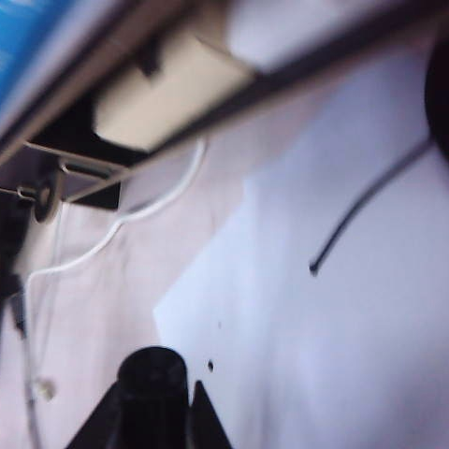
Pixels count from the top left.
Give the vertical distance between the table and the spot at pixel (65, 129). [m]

0.086

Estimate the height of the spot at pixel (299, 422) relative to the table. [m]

0.000

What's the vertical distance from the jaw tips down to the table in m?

0.094

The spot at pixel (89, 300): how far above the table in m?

0.000

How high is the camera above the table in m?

0.148

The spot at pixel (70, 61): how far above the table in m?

0.108

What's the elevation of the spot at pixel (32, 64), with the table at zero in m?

0.117

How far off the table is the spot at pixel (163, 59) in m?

0.074

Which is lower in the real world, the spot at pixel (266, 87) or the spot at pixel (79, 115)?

spot at pixel (266, 87)

